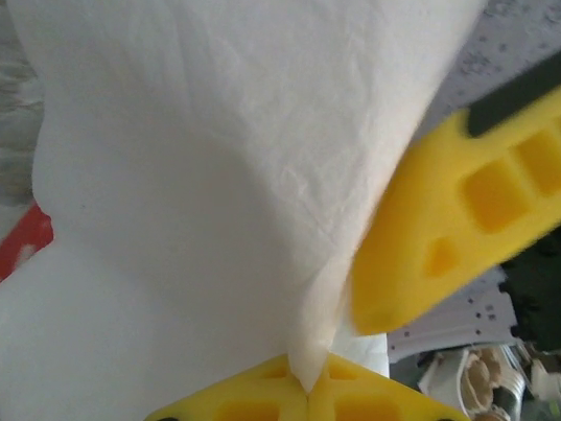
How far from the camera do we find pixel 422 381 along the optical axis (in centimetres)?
79.0

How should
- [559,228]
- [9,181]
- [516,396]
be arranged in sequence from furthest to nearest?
[516,396], [9,181], [559,228]

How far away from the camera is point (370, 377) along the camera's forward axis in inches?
2.93

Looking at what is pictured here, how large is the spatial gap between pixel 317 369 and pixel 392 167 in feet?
0.135

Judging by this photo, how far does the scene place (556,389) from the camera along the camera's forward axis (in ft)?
3.819

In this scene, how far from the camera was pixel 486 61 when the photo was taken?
0.629m

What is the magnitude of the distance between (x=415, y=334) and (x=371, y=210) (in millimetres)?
464

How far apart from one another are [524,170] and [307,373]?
5.6 centimetres

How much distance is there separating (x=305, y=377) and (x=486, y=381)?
958 mm

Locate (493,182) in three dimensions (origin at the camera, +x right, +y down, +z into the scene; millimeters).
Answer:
(38, -5, 71)

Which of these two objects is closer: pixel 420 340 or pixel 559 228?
pixel 559 228

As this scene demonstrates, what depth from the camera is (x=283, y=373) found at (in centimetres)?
7.9

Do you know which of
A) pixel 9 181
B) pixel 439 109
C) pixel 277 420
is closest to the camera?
pixel 277 420

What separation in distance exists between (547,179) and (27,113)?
1.817 feet

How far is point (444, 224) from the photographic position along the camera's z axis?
0.067m

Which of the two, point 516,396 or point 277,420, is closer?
point 277,420

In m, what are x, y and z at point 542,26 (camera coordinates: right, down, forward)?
(0.379, -0.266, 0.576)

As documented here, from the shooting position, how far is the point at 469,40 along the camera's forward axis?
630mm

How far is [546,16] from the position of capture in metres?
0.569

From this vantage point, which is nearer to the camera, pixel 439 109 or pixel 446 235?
pixel 446 235

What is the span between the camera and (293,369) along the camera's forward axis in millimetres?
79

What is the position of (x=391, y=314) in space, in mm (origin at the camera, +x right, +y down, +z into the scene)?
(18, 17, 66)

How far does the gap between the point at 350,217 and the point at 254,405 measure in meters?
0.037
